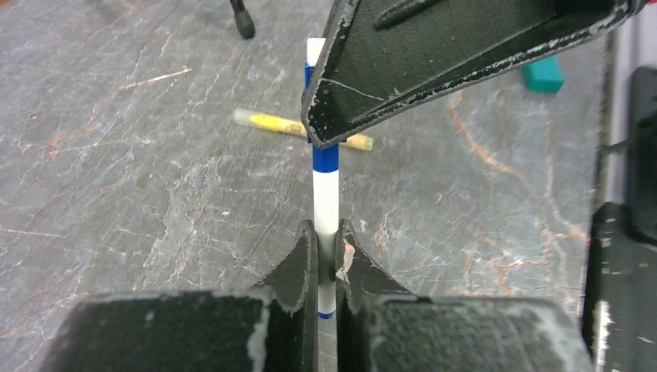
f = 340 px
Distance of the surface at (127, 18) from the lens?
[A] 0.143 m [B] 0.406 m [C] 0.241 m
Answer:
B
The surface at (68, 284): more than 0.1 m from the lens or not?
[A] Yes [B] No
Answer:
A
Where along the depth axis is the surface at (572, 65), counting from the camera?
[A] 0.648 m [B] 0.326 m
Answer:
B
